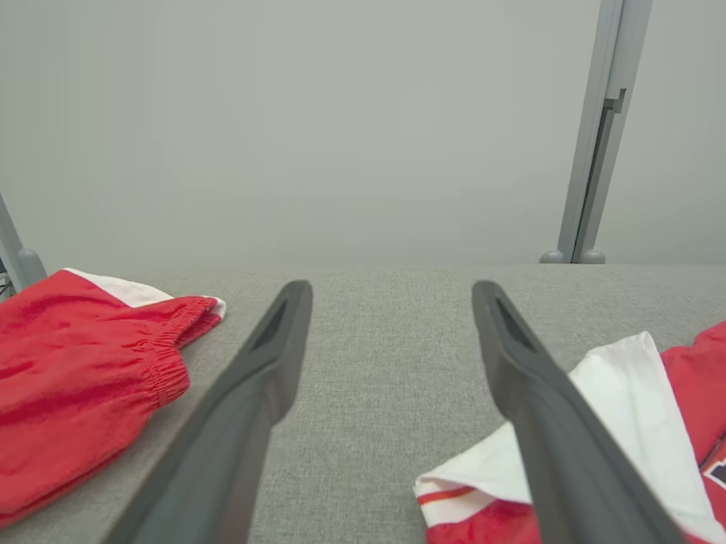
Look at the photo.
In the actual world, the spot at 363,410 is how far from the spot at 582,157, in centimeters?
~56.0 cm

The spot at 239,500 or the spot at 429,409, farther from camera?
the spot at 429,409

Along the viewing direction, how far away is the spot at 588,43, in centimeters?
~53.6 cm

